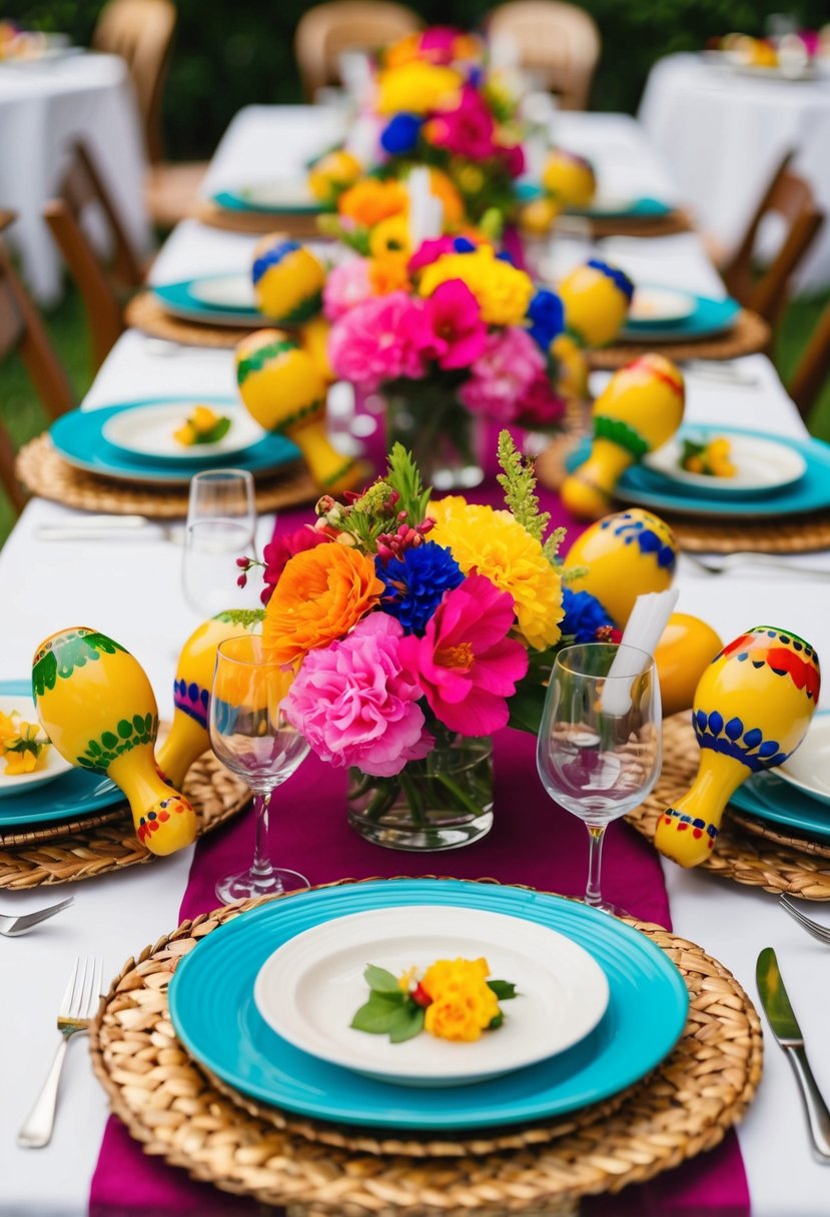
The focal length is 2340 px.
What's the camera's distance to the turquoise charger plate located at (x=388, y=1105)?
130 cm
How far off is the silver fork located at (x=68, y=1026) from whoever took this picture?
141 cm
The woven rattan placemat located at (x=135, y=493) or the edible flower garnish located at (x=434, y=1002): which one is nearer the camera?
The edible flower garnish
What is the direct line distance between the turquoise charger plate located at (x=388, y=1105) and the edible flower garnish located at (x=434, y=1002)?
8 cm
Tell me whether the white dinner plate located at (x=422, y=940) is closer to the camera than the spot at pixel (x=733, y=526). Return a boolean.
True
